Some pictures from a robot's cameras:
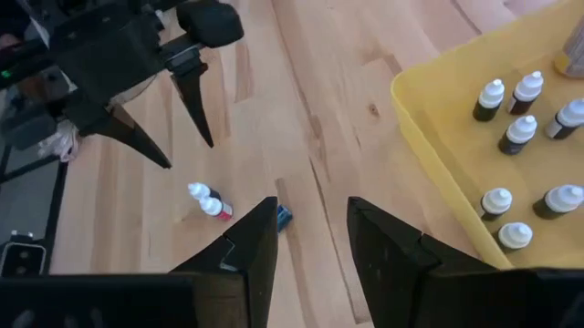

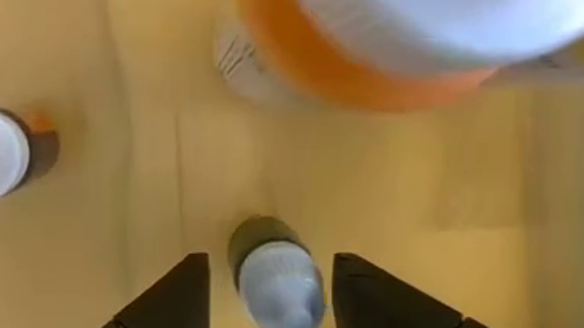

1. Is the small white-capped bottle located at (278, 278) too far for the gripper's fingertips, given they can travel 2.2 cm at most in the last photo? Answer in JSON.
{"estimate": false}
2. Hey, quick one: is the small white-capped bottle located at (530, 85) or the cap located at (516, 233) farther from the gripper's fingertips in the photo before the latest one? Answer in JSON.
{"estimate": "small white-capped bottle"}
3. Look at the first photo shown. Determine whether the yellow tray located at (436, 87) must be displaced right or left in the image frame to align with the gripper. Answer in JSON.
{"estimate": "left"}
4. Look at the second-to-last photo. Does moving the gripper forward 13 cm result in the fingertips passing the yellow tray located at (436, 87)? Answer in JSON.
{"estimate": false}
